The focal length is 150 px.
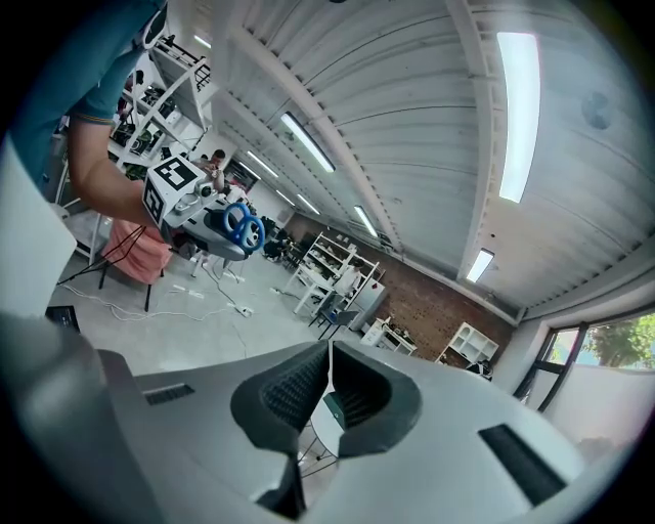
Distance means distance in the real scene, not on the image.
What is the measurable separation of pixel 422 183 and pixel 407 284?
3.295 metres

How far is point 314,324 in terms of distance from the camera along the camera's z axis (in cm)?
321.4

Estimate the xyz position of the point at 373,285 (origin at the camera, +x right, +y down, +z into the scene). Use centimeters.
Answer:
(124.6, 69.7, 452.2)

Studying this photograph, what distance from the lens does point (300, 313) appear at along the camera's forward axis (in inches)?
128.65

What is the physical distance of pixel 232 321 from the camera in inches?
68.96

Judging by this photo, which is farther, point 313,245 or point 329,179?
point 313,245

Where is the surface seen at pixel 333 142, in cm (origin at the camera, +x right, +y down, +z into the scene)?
(2.7, -201.0, 223.2)

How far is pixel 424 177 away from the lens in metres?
1.917

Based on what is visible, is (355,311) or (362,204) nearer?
(355,311)

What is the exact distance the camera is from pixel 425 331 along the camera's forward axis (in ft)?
12.409

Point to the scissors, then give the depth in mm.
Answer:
(243, 225), 201 mm

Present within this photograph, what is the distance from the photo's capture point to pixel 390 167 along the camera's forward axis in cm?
220.0

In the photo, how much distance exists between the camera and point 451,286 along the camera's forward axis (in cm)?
361.0

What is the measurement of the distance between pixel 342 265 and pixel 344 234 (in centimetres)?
121.1

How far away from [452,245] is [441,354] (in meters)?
2.808

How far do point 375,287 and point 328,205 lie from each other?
11.010 feet

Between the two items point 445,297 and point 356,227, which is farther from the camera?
point 356,227

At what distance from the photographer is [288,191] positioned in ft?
18.048
